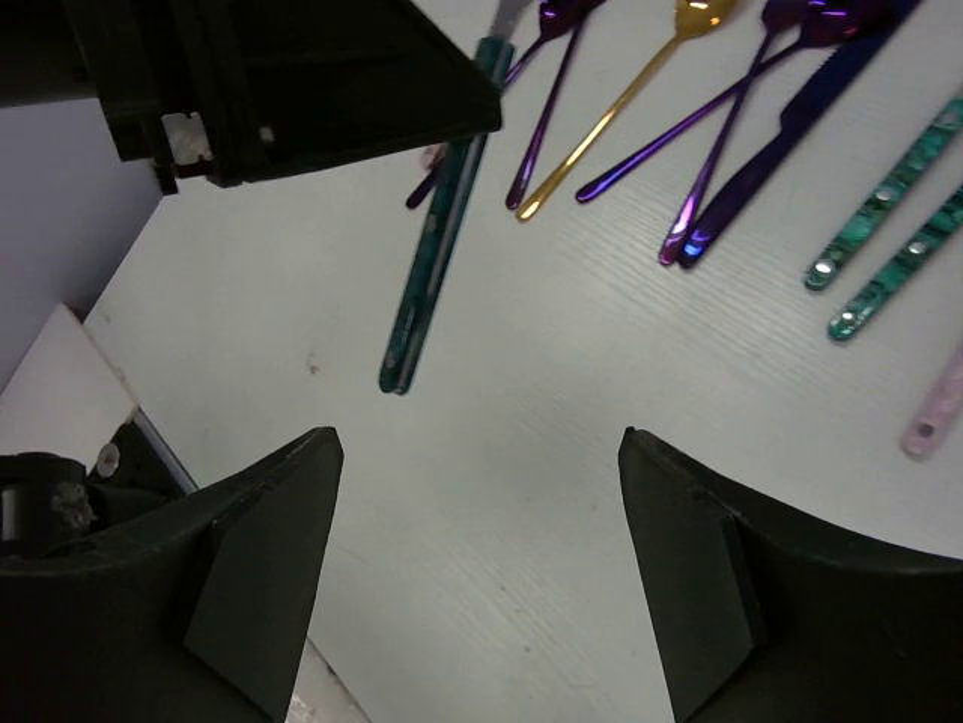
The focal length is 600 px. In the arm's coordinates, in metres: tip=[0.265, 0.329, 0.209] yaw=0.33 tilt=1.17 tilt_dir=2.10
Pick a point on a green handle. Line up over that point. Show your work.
Green handle: at (885, 196)
Going straight down, the gripper lands at: (638, 488)
Offset right in the image: about 0.136 m
Offset up in the image: about 0.139 m
Image right, in the arm's axes = (cos(yaw), sin(yaw)) = (cos(0.33), sin(0.33)) = (0.946, 0.324)
Image up, in the arm's axes = (-sin(yaw), cos(yaw)) = (-0.324, 0.946)
Move = offset right * image right + offset up * image up = 0.136 * (0.946, 0.324) + 0.139 * (-0.324, 0.946) = (0.084, 0.176) m
Goal = tip + move = (0.265, 0.329) + (0.084, 0.176) = (0.349, 0.505) m
Length of the move = sqrt(0.084^2 + 0.176^2) = 0.195 m
Lined up to begin with (within 0.02 m)? 0.195 >= 0.02, so no
